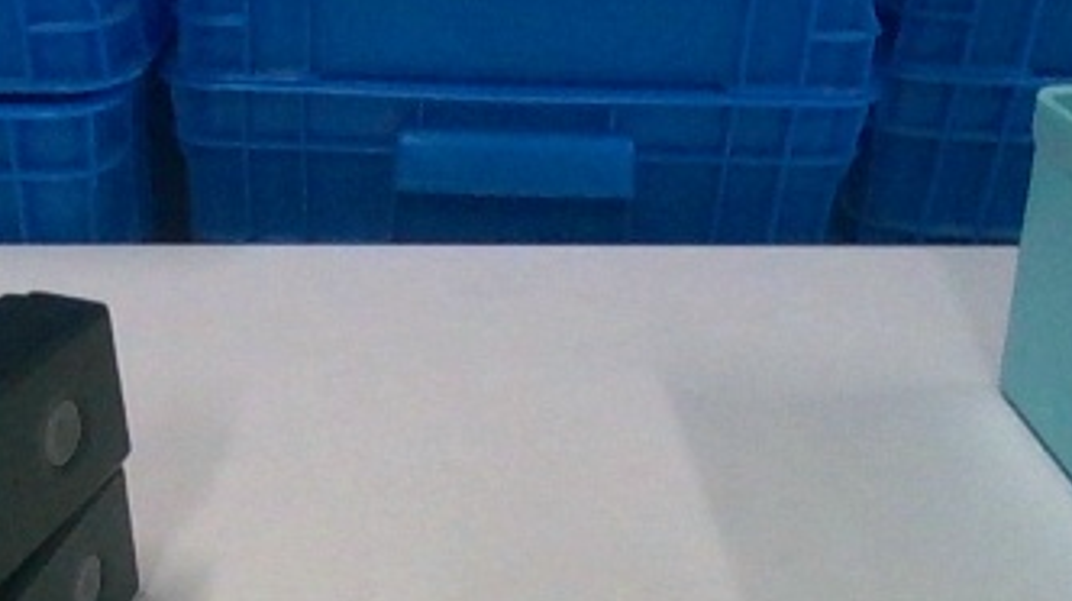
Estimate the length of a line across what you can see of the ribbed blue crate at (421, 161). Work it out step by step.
Physical span ≈ 29.5 cm
Opposite edges: (186, 154), (841, 176)
Span in the image = sqrt((841 - 186)^2 + (176 - 154)^2) = 655 px
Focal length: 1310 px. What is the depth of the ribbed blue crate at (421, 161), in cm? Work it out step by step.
Distance from the camera = focal length * physical span / span in the image = 1310 * 29.5 / 655 = 59.0 cm
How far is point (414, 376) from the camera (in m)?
0.456
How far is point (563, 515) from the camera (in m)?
0.387
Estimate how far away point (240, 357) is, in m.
0.465
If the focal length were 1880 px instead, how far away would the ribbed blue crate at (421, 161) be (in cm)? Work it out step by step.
Distance from the camera = focal length * physical span / span in the image = 1880 * 29.5 / 655 = 84.7 cm
